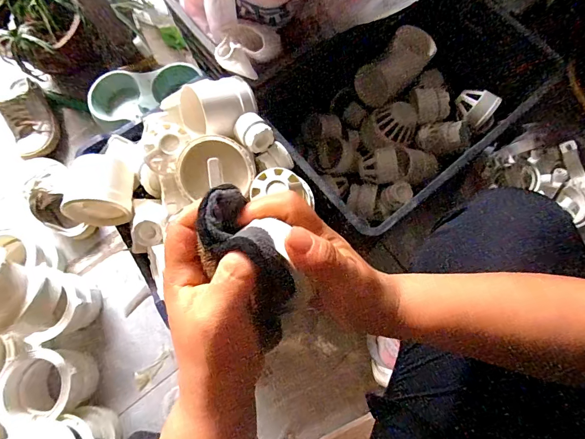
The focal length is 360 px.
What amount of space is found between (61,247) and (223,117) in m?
0.565

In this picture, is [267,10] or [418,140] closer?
[267,10]

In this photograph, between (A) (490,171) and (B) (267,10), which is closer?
(B) (267,10)

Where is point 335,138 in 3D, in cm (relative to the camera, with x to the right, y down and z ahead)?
(9.4, -17.9, 78.4)

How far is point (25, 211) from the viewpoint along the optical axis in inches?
32.84

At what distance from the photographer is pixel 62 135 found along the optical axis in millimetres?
944

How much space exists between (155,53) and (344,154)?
22.07 inches

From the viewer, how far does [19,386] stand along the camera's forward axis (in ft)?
2.387

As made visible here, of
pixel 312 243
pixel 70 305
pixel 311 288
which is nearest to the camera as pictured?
pixel 312 243

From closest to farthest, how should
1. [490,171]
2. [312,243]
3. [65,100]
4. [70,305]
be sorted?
1. [312,243]
2. [490,171]
3. [70,305]
4. [65,100]

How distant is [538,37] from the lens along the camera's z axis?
0.615 metres

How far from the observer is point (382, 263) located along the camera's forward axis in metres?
0.599

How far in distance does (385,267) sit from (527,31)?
49.7 cm

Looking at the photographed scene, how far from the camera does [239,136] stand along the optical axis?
59.9 cm

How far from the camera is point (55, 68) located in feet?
2.920

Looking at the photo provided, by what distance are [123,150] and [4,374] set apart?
49.0cm

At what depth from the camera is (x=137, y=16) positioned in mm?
944

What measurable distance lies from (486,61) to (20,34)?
103.9 cm

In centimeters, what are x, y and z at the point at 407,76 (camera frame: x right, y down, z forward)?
(26.1, -32.5, 79.9)

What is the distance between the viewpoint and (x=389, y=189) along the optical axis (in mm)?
766

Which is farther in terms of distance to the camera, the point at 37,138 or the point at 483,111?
the point at 37,138

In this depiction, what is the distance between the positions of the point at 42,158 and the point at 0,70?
0.339m

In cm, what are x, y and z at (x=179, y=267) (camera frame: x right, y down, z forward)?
(-6.9, 2.9, 22.2)
